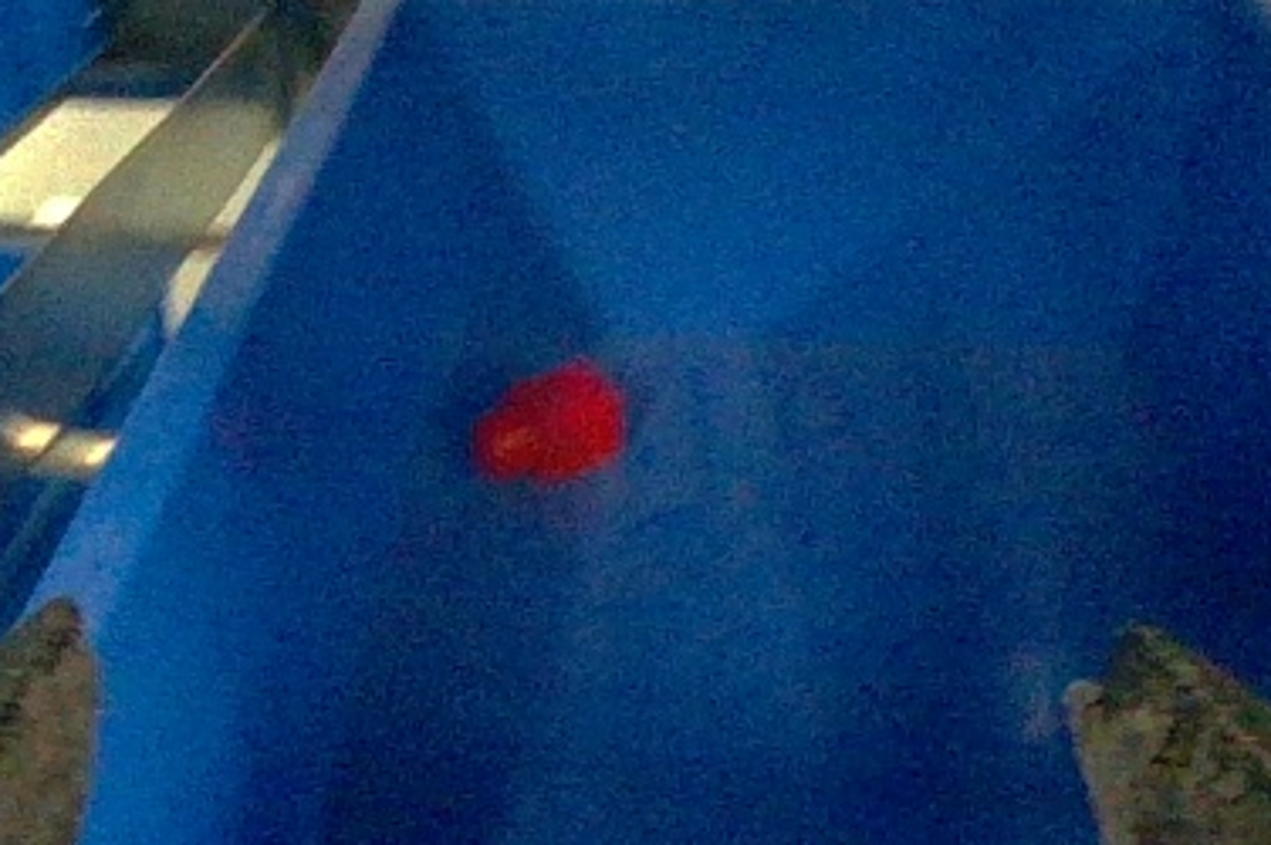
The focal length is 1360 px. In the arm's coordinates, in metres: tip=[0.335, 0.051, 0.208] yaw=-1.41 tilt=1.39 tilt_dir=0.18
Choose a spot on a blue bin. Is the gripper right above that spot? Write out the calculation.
Blue bin: pixel (684, 731)
Where the gripper would land: below the image
Error right in the image ≈ 0.035 m
Error up in the image ≈ 0.194 m
Image right, in the arm's axes = (cos(yaw), sin(yaw)) = (cos(-1.41), sin(-1.41)) = (0.160, -0.987)
Image up, in the arm's axes = (-sin(yaw), cos(yaw)) = (0.987, 0.160)
Move = error right × image right + error up × image up = 0.035 × (0.160, -0.987) + 0.194 × (0.987, 0.160) = (0.197, -0.004) m
Goal = tip + move = (0.335, 0.051) + (0.197, -0.004) = (0.532, 0.047) m
Length of the move = √(0.197² + (-0.004)²) = 0.197 m
Lined up (within 0.02 m)? 0.197 ≥ 0.02, so no
